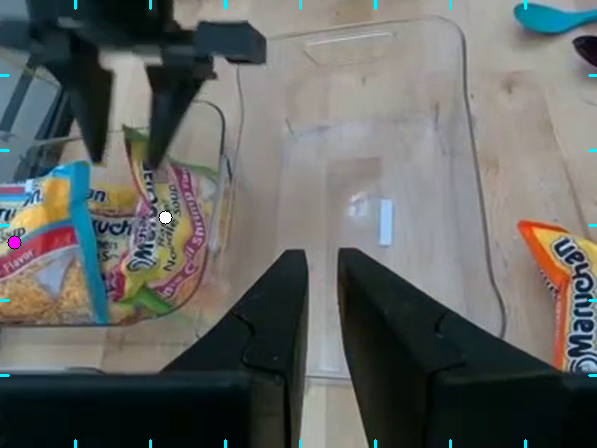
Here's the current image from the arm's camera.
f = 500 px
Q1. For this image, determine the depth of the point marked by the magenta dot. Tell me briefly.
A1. Approximately 13.7 inches.

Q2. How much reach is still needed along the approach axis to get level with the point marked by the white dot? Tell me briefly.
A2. 8.3 inches ahead.

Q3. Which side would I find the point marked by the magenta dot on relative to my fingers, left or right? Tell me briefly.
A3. Confirmed: left.

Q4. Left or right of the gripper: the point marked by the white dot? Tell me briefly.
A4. Left, I think.

